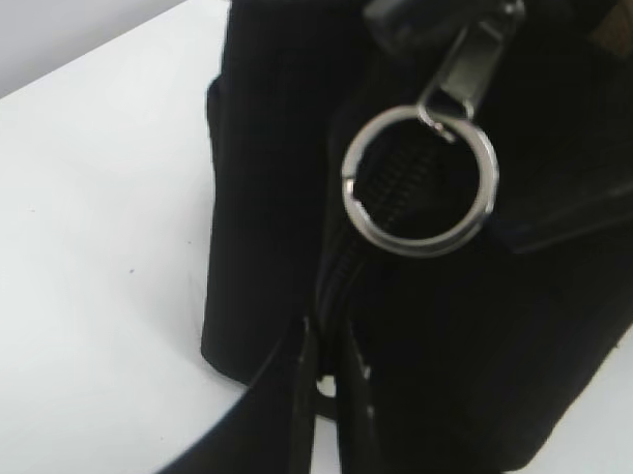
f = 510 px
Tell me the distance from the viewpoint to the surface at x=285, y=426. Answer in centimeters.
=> The camera is separated from the surface at x=285, y=426 by 7.6 centimeters.
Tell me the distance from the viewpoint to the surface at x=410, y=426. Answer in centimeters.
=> The camera is separated from the surface at x=410, y=426 by 7.6 centimeters.
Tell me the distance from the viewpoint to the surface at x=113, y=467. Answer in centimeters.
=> The camera is separated from the surface at x=113, y=467 by 17.7 centimeters.
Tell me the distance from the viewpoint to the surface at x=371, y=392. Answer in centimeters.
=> The camera is separated from the surface at x=371, y=392 by 8.5 centimeters.
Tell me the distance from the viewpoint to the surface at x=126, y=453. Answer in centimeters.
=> The camera is separated from the surface at x=126, y=453 by 18.0 centimeters.
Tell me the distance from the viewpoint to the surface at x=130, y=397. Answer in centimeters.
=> The camera is separated from the surface at x=130, y=397 by 19.0 centimeters.
